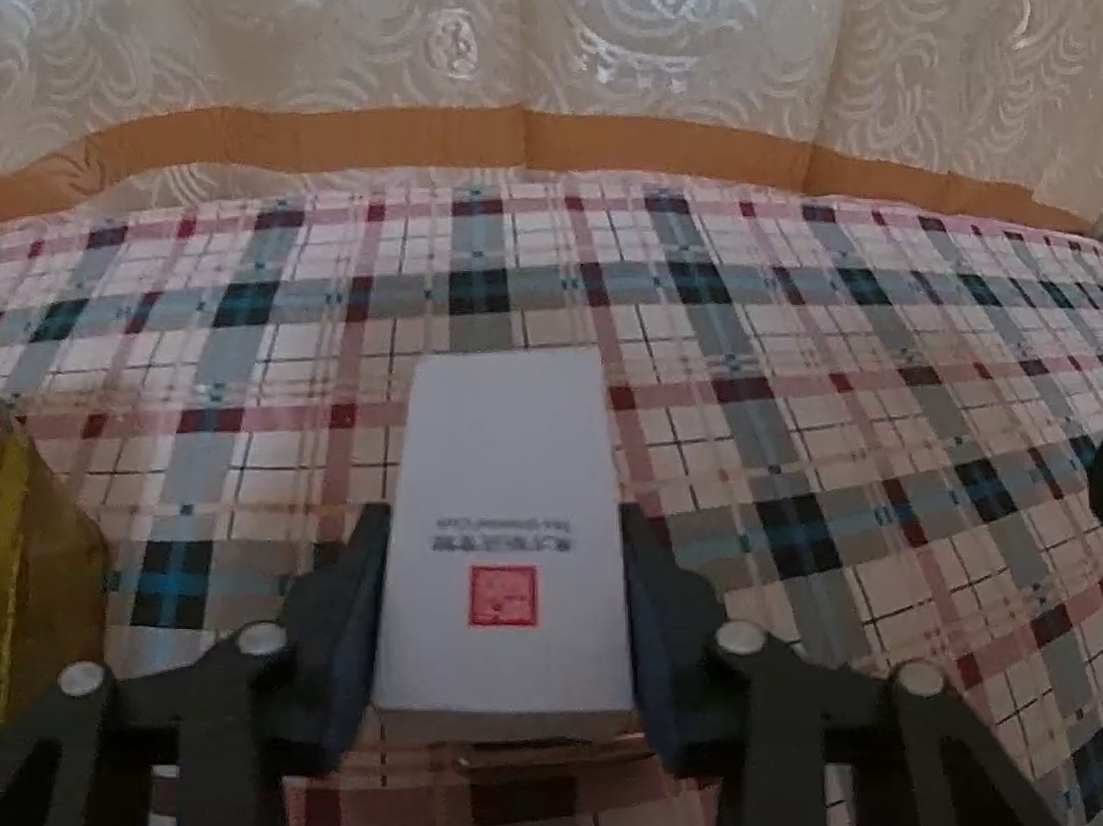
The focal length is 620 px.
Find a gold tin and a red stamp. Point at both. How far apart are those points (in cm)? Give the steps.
Gold tin: pixel (35, 617), depth ≈ 9.3 cm
Red stamp: pixel (503, 589), depth ≈ 9.6 cm
Offset in the image plane ≈ 9.7 cm
Depth offset = 9.6 − 9.3 = 0.3 cm
Total distance = √(offset in the image plane² + depth offset²) = √(9.7² + 0.3²) = 9.7 cm
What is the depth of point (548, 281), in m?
0.226
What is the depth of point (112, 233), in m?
0.242
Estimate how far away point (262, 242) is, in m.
0.239
